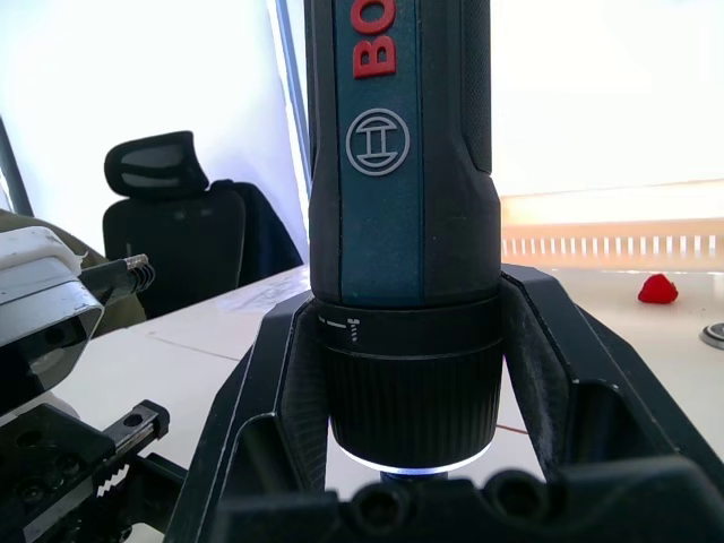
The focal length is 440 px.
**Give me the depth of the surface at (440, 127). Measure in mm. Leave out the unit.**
73

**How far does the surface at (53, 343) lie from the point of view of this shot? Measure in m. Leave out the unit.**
0.109

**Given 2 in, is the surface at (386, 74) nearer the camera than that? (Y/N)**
N

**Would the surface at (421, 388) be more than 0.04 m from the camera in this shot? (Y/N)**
Y

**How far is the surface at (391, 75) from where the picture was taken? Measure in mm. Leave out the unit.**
73

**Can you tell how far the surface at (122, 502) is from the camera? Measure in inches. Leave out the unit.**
5.6

